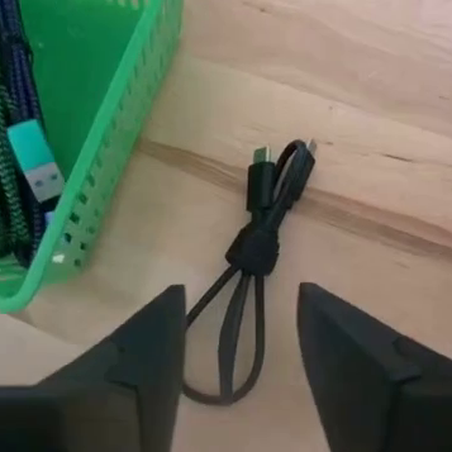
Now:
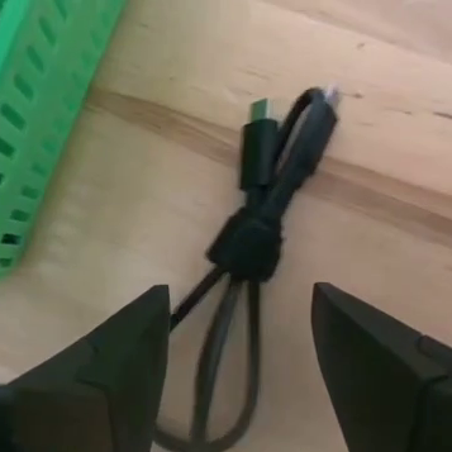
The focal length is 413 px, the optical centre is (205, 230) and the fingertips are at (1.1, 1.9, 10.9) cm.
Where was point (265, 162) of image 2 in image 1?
[265, 191]
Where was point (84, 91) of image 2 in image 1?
[133, 141]
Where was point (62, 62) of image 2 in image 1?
[125, 123]
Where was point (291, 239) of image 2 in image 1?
[285, 245]
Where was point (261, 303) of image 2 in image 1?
[265, 291]
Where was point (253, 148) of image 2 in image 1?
[256, 182]
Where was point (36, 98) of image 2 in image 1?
[110, 148]
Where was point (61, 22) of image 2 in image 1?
[127, 97]
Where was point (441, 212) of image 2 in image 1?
[391, 224]
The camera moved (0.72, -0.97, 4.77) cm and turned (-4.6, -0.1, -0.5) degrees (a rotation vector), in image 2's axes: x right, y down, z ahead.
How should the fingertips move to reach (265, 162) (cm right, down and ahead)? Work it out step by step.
In image 1: (265, 191)
Lens distortion: small
Without the rotation = (265, 191) rotated by (4.6, 0.1, 0.5) degrees = (267, 158)
Parallax in y = 158 - 162 = -4 px, too small to triangulate
Depth ≈ 12.0 cm
Right of the camera = (x - centre x) × depth / focal length = (265 - 205) × 12.0 / 413 = 1.7 cm
Down from the camera = (y - centre y) × depth / focal length = (162 - 230) × 12.0 / 413 = -2.0 cm
From the fingertips = (right, down, depth) - fingertips = (1.7, -2.0, 12.0) - (1.1, 1.9, 10.9) = (0.6, -3.9, 1.1) cm
Would closing now pinch that exact spot? no
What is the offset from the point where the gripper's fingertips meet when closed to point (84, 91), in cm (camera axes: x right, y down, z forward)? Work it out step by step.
In image 1: (133, 141)
Lens distortion: small
Without the rotation = (133, 141) rotated by (4.6, 0.1, 0.5) degrees = (133, 105)
Parallax in x = 133 - 84 = 49 px
Pixels from centre = 133 - 205 = -72 px
Depth = (focal length × move right - pixels from centre × move ahead) / parallax = (413 × 0.72 - (-72) × 4.77) / 49 = (297.36 - (-343.44)) / 49 = 640.8 / 49 = 13.1 cm
Right of the camera = (x - centre x) × depth / focal length = (84 - 205) × 13.1 / 413 = -3.8 cm
Down from the camera = (y - centre y) × depth / focal length = (91 - 230) × 13.1 / 413 = -4.4 cm
From the fingertips = (right, down, depth) - fingertips = (-3.8, -4.4, 13.1) - (1.1, 1.9, 10.9) = (-4.9, -6.3, 2.2) cm
Would closing now pinch that exact spot? no
